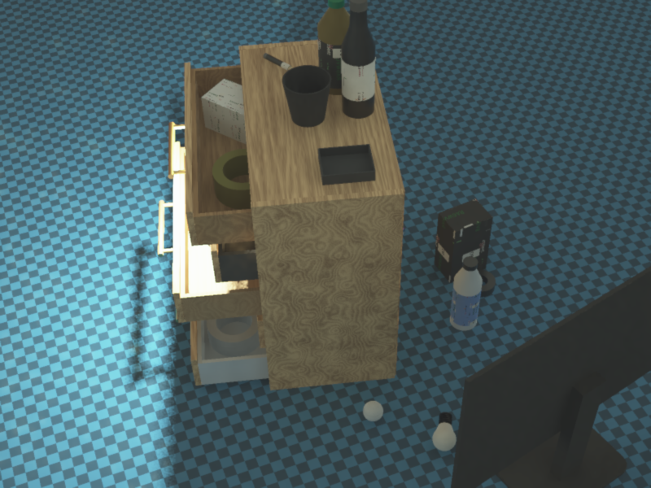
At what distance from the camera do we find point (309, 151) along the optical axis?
1.723 meters

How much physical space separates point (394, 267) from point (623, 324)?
409mm

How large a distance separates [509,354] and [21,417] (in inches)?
40.89

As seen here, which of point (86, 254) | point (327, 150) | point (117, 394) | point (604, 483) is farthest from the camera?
point (86, 254)

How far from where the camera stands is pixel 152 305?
2.158 meters

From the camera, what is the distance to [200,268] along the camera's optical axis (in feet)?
6.354

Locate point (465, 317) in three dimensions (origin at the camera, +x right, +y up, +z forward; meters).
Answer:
(0.296, -0.155, 2.058)

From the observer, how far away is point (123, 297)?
2.177 meters

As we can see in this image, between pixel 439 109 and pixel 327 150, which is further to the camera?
pixel 439 109

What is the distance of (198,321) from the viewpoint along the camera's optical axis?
2.015 meters

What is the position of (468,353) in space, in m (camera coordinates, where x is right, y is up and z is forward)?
(0.299, -0.229, 2.046)

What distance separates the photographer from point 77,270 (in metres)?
2.238

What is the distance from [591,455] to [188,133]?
0.970 m

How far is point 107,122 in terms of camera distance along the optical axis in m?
2.619

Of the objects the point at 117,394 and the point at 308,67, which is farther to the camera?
the point at 117,394

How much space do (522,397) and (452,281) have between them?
656 mm

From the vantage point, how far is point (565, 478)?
1.822 meters

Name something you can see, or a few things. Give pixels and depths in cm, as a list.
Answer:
- cup (307, 104): 172.2 cm
- bottle (466, 295): 200.9 cm
